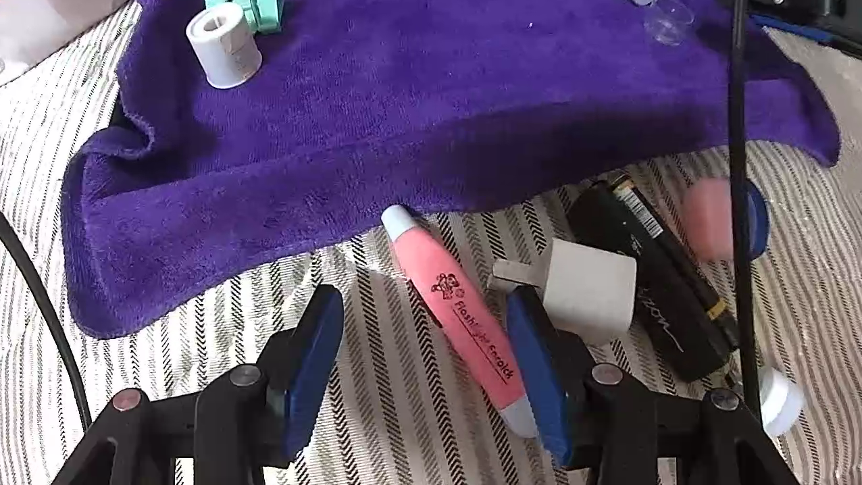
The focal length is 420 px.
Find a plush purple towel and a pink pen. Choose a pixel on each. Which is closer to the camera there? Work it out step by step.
Plush purple towel: at (432, 72), depth ~ 18.0 cm
Pink pen: at (457, 312), depth ~ 12.1 cm
Compare the depths: 12.1 < 18.0
Closer: pink pen
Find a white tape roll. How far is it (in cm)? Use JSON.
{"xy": [224, 45], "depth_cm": 15.9}
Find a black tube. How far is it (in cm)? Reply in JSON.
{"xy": [669, 288], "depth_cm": 11.7}
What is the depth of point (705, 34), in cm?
20.3
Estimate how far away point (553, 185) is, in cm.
15.1
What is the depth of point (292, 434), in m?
0.067
